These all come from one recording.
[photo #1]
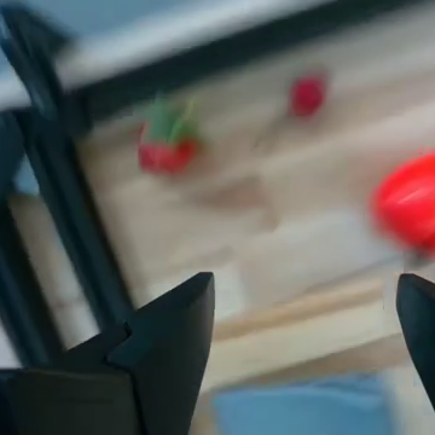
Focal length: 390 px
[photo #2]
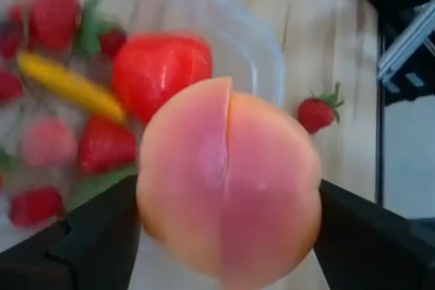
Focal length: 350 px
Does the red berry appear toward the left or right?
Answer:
left
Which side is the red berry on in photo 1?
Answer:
right
